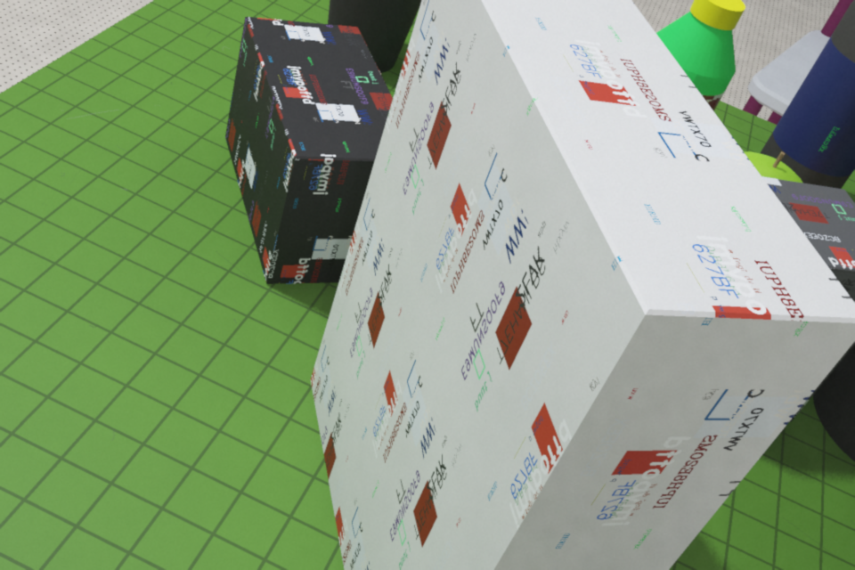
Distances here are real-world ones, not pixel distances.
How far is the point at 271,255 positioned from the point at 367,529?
16.9 centimetres

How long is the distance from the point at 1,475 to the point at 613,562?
237 mm

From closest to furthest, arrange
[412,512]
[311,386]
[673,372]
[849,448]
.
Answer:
[673,372]
[412,512]
[311,386]
[849,448]

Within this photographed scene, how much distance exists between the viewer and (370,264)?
363mm

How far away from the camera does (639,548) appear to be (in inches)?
10.11

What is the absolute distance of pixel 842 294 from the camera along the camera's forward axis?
0.690 feet

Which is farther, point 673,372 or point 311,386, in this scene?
point 311,386

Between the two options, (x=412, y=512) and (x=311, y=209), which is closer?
(x=412, y=512)

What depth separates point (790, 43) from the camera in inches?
124.05

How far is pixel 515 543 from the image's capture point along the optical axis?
240 millimetres

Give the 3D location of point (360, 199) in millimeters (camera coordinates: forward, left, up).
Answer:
(461, 32, 41)

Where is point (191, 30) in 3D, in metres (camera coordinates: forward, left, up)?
(0.638, 0.156, 0.168)

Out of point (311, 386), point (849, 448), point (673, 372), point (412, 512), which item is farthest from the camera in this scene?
point (849, 448)

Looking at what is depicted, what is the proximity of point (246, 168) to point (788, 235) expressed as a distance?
0.35m

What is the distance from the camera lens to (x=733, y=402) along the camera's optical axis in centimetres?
21.6

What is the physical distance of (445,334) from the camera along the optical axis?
28.6 centimetres

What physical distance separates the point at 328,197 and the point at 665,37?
0.27 metres

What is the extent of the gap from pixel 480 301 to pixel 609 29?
0.291 feet

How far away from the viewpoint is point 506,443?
24.3cm

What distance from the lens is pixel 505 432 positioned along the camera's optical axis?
244 mm

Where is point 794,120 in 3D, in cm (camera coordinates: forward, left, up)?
(64.7, -24.6, 11.0)

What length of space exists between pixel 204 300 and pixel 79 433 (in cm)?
9.6

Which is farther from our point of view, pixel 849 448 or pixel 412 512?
pixel 849 448
